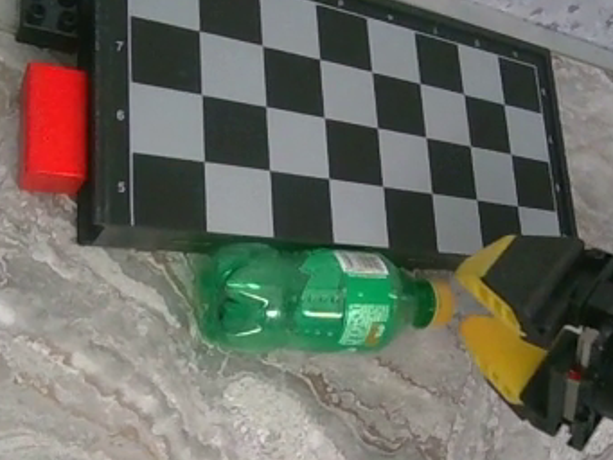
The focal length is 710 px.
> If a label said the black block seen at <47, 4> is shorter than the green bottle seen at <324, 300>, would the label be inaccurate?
no
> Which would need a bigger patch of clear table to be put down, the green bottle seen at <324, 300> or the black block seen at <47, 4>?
the green bottle
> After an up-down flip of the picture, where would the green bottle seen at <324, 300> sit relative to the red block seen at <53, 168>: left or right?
right
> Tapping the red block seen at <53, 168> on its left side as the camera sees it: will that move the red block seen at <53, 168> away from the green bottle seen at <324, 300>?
no
